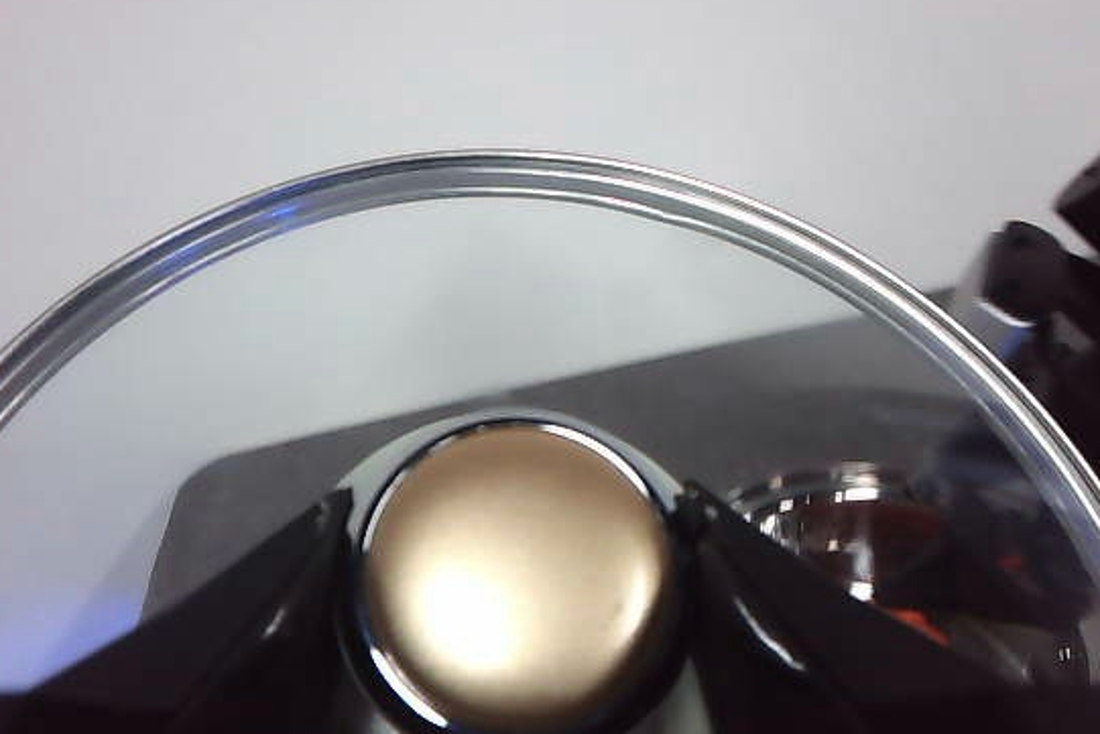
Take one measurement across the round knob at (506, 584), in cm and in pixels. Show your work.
Real span ≈ 3.7 cm
Endpoints: (360, 584), (671, 584)
Apparent span = 671 - 360 = 311 px
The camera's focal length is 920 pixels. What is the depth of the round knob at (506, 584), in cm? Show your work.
Distance from the camera = focal length * real span / apparent span = 920 * 3.7 / 311 = 10.9 cm
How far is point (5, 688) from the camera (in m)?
0.854
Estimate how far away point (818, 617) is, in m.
0.092
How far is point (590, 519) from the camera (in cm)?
11.1
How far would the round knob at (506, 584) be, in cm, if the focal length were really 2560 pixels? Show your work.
Distance from the camera = focal length * real span / apparent span = 2560 * 3.7 / 311 = 30.5 cm
